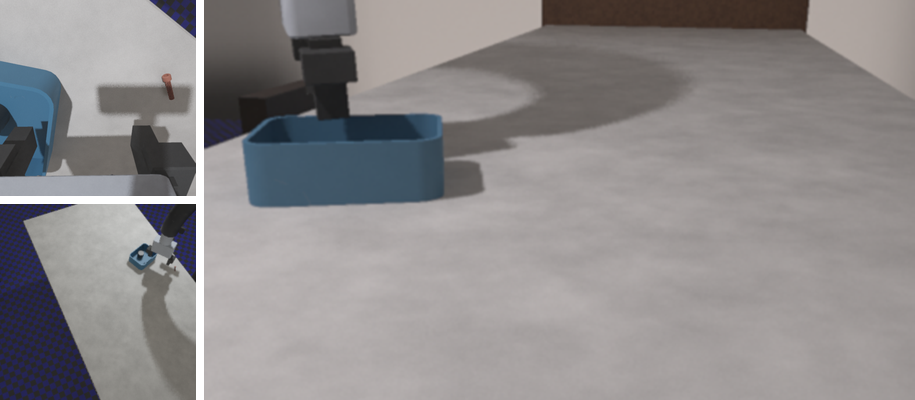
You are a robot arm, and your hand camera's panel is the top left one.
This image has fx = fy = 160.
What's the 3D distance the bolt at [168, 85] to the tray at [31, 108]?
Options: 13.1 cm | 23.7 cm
13.1 cm
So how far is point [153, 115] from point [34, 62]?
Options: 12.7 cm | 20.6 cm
12.7 cm
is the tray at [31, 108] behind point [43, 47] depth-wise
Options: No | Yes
Yes
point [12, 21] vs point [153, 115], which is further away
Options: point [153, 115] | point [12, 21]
point [153, 115]
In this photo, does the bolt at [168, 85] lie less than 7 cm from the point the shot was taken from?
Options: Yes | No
No
